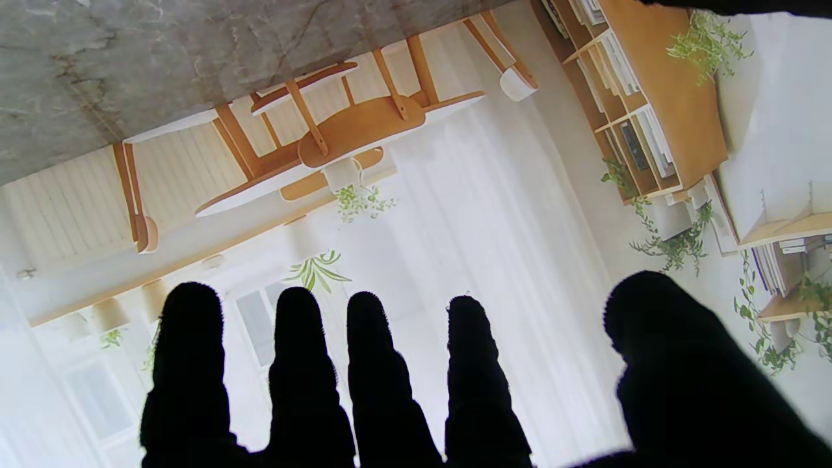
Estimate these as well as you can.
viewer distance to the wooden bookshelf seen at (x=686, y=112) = 549mm.
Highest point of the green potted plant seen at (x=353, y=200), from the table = 198mm.
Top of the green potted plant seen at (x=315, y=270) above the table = 256mm.
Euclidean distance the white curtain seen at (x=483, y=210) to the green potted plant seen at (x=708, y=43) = 487mm.
